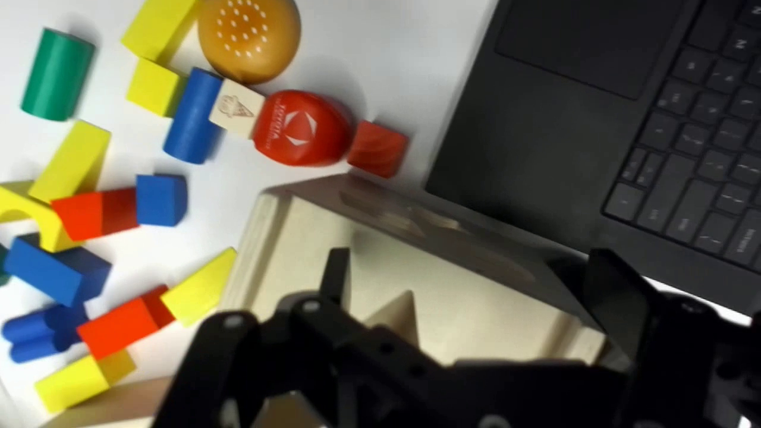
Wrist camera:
Camera distance of the lid?
Answer:
~16.4 centimeters
Could you tell me whether the red apple-like toy would fit into a gap 3 centimeters wide? True or false?
Answer:
false
Estimate the true distance between the red apple-like toy at x=303, y=128 and the lid at x=476, y=314.
Answer:
~15.1 centimeters
Compute the depth of the red apple-like toy in camera coordinates.
Answer:
~25.6 centimeters
